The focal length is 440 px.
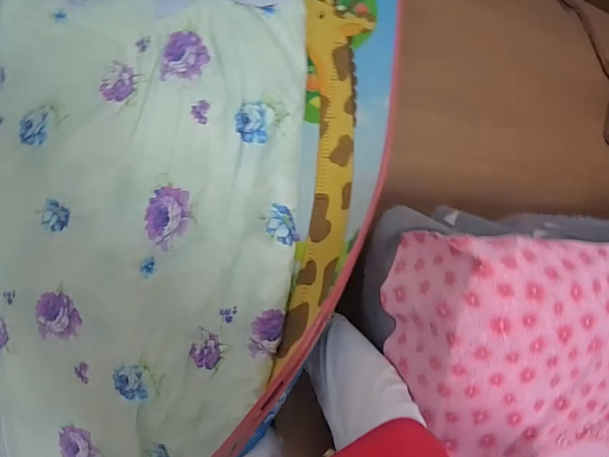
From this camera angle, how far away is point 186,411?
0.959 m

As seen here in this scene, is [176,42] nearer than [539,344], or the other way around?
[539,344]

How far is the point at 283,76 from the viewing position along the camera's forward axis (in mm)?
966

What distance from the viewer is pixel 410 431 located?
0.564 meters

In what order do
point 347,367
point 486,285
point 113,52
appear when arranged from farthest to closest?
point 113,52, point 347,367, point 486,285

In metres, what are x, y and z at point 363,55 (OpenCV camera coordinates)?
(0.143, -0.421, 1.017)

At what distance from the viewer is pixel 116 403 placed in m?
0.957

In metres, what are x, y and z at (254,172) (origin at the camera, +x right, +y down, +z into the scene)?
(-0.111, -0.123, 0.971)

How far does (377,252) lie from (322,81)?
1.456 feet

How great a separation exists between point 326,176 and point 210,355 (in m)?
0.492

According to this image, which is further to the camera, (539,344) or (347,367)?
(347,367)

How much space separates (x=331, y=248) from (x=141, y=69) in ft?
1.957

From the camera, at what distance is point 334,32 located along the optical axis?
3.368 ft

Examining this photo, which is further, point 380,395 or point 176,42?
point 176,42

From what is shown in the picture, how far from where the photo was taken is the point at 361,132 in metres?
1.008

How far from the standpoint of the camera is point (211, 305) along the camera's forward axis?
984 millimetres

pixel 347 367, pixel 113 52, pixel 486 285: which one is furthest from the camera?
pixel 113 52

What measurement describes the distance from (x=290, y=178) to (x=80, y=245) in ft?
1.687

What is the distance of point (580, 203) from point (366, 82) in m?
0.854

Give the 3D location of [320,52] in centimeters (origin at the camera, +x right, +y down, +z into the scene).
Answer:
(3.8, -43.3, 103.1)

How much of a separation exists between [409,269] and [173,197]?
1.775ft

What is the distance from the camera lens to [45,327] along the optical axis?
0.916 meters

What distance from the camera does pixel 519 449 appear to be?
2.025 ft
